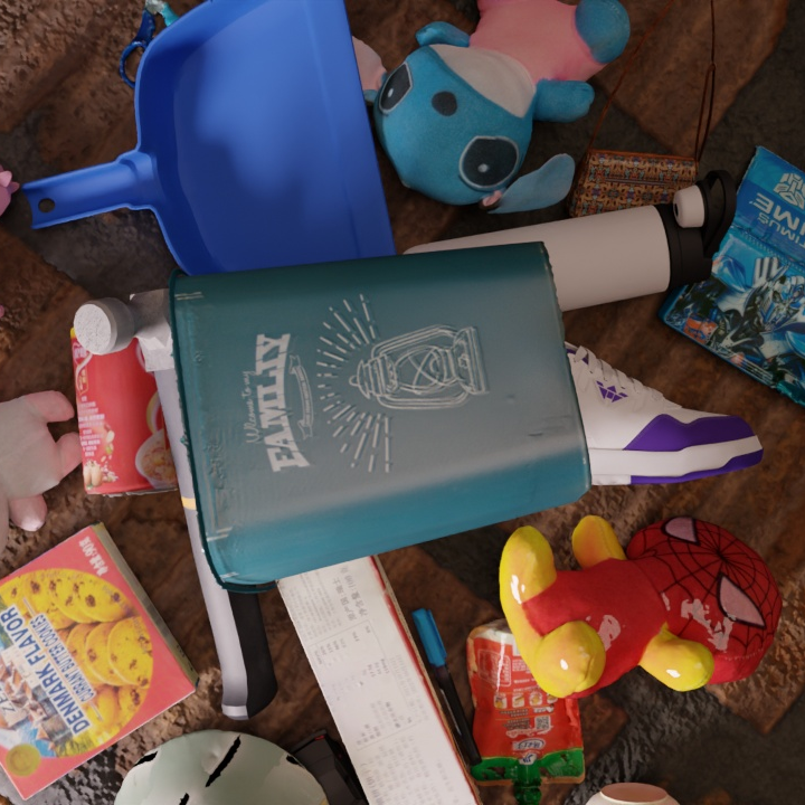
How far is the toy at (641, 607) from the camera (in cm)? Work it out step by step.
Opposite edges: (503, 612), (780, 594)
True span across the line of sight ≈ 20.0 cm
Span in the image = √((780 − 503)² + (612 − 594)²) = 278 px
Focal length ≈ 1030 px
Depth = focal length × true span ÷ span in the image = 1030 × 20.0 ÷ 278 = 74.1 cm
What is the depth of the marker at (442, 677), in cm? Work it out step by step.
Opposite edges: (420, 608), (472, 767)
True span across the line of sight ≈ 12.6 cm
Span in the image = √((472 − 420)² + (767 − 608)²) = 167 px
Depth = focal length × true span ÷ span in the image = 1030 × 12.6 ÷ 167 = 77.7 cm
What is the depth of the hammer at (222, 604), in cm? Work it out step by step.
Opposite edges: (114, 298), (242, 719)
True span across the line of sight ≈ 31.0 cm
Span in the image = √((242 − 114)² + (719 − 298)²) = 440 px
Depth = focal length × true span ÷ span in the image = 1030 × 31.0 ÷ 440 = 72.6 cm
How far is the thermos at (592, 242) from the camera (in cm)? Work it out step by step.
Opposite edges: (404, 255), (728, 173)
True span across the line of sight ≈ 24.1 cm
Span in the image = √((728 − 404)² + (255 − 173)²) = 334 px
Depth = focal length × true span ÷ span in the image = 1030 × 24.1 ÷ 334 = 74.3 cm
